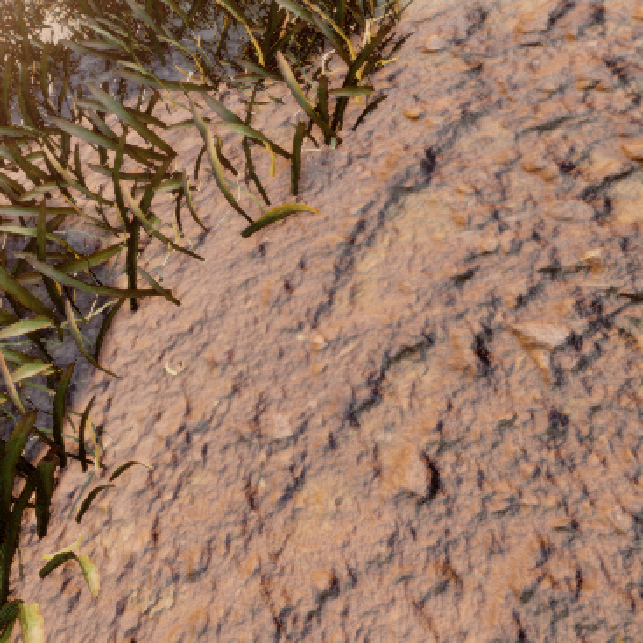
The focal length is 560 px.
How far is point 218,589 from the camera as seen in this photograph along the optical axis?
2.08 meters

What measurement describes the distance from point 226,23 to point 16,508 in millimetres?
3943

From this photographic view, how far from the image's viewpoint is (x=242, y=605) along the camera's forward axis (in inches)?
79.4

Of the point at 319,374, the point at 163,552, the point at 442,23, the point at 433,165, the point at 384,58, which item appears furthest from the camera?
the point at 442,23

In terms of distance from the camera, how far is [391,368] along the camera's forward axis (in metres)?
2.41

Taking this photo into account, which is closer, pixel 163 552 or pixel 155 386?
pixel 163 552

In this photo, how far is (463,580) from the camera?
1.89 metres

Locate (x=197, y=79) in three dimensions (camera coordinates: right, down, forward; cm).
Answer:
(-109, -211, 462)

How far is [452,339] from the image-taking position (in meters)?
2.43

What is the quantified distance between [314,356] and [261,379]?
258 mm

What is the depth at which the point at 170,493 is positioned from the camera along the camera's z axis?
2356 millimetres

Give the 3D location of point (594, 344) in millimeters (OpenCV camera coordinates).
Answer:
(1059, 74, 2275)

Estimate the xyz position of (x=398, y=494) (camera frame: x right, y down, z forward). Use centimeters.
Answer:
(27, 60, 209)

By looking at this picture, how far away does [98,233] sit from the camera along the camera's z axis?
372 cm

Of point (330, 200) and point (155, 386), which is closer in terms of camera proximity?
point (155, 386)

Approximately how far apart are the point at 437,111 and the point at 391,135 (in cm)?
33

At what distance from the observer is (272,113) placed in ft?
12.9

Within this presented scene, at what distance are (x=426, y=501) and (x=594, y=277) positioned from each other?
121 cm

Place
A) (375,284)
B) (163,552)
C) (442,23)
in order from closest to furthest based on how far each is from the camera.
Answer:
1. (163,552)
2. (375,284)
3. (442,23)

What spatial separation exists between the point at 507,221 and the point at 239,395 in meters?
1.53

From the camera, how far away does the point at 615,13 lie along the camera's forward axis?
11.7ft

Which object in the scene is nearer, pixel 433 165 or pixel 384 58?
pixel 433 165

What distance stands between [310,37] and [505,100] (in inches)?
65.1
